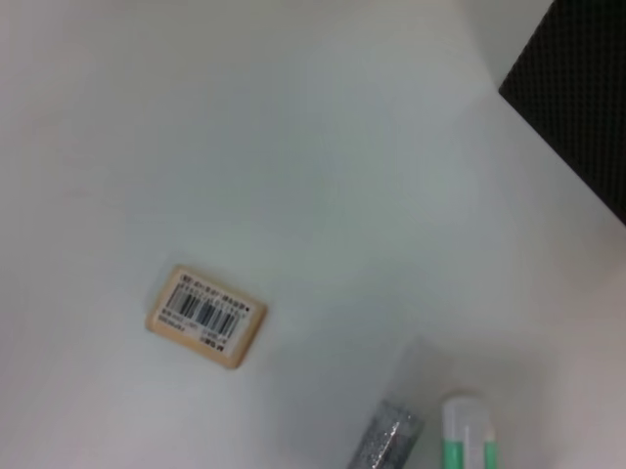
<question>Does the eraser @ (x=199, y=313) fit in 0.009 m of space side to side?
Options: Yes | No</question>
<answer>No</answer>
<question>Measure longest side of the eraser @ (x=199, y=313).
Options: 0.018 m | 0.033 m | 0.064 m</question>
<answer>0.033 m</answer>
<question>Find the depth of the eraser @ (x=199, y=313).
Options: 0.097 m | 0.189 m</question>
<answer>0.189 m</answer>
